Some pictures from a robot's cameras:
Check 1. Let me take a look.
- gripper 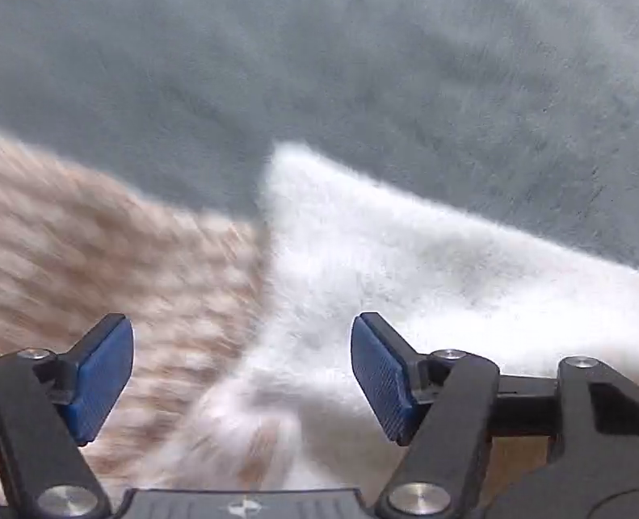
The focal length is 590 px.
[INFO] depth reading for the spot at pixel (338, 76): 0.280 m
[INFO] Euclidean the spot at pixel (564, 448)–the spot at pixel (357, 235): 0.172 m
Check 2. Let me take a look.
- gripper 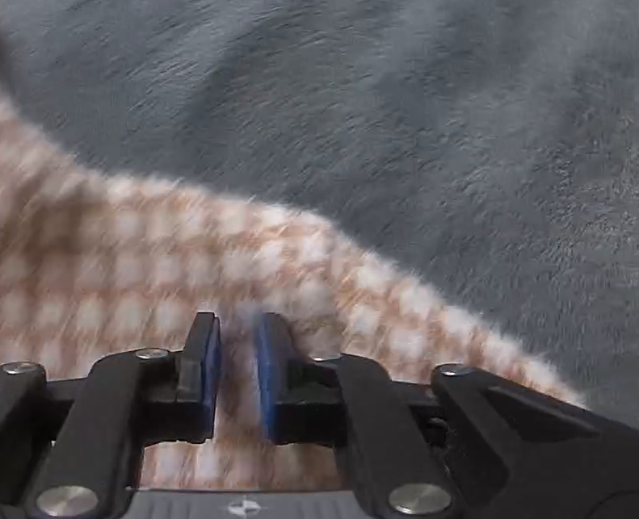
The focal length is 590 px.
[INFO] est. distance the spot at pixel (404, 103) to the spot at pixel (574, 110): 0.056 m
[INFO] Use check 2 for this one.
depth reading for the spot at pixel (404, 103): 0.179 m
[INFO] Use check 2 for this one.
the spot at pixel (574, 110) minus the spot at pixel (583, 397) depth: 0.025 m
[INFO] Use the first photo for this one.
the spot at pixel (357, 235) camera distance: 0.242 m
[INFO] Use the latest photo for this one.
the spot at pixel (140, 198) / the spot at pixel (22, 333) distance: 0.046 m
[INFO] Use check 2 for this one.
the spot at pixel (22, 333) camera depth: 0.135 m
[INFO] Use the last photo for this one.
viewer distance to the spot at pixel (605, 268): 0.162 m
